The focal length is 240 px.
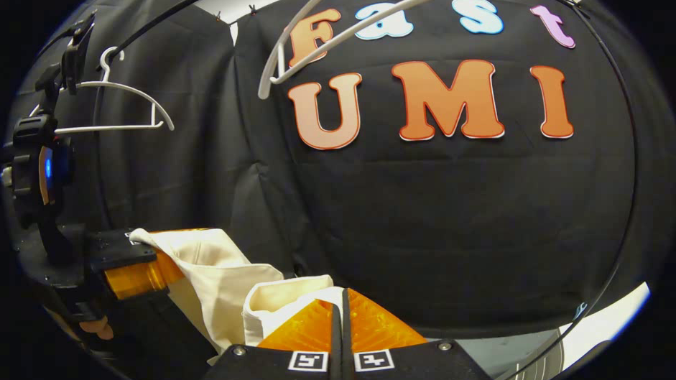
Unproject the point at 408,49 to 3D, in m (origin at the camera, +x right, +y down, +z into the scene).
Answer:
(0.270, -0.596, 0.675)

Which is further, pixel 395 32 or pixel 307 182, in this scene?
pixel 307 182

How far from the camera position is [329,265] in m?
1.08

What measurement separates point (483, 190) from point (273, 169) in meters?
0.91

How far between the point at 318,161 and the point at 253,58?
707 millimetres

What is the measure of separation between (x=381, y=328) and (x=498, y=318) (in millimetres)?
1209

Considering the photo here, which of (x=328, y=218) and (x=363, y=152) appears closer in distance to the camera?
(x=363, y=152)

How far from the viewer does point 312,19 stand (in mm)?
775

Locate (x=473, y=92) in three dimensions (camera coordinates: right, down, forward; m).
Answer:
(0.474, -0.379, 0.625)

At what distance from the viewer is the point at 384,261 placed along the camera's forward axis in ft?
3.09

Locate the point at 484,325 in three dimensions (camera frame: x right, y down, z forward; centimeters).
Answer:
(74.9, 79.1, 78.1)

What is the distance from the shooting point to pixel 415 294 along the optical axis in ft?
3.00

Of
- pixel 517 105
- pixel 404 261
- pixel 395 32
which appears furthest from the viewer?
pixel 404 261

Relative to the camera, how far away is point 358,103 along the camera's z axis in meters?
0.82

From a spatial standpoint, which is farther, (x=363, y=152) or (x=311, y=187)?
(x=311, y=187)

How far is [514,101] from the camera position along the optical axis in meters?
0.56

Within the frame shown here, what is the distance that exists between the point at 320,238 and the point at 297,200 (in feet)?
0.77

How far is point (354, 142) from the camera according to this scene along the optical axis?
869 millimetres

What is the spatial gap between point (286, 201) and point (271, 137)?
1.172 feet

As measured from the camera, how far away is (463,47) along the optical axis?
0.58 meters

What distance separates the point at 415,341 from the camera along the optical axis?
7.6 centimetres

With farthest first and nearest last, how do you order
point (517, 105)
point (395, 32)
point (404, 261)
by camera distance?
point (404, 261)
point (395, 32)
point (517, 105)

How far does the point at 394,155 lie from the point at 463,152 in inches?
10.07
